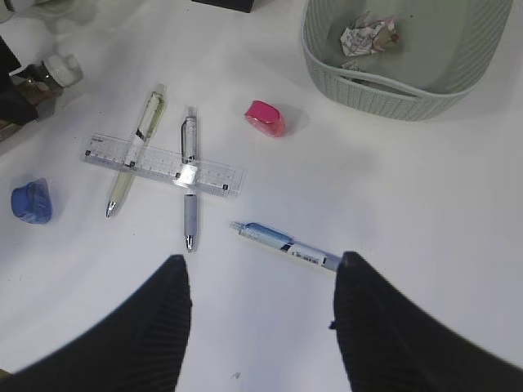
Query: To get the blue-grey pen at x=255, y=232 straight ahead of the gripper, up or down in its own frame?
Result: Down
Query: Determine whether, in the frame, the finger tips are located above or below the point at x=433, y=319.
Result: Above
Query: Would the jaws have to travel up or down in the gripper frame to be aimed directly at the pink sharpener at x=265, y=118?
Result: Down
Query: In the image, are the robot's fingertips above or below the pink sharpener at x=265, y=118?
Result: Below
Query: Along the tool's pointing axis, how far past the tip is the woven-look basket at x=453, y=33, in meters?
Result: 0.324 m
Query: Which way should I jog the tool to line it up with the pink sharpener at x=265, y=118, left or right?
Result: Right
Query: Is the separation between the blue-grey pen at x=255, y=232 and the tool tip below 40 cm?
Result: Yep
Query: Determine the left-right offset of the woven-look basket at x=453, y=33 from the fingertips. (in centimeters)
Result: 20.0 cm to the right
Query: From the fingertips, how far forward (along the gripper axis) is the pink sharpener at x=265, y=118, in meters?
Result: 0.266 m
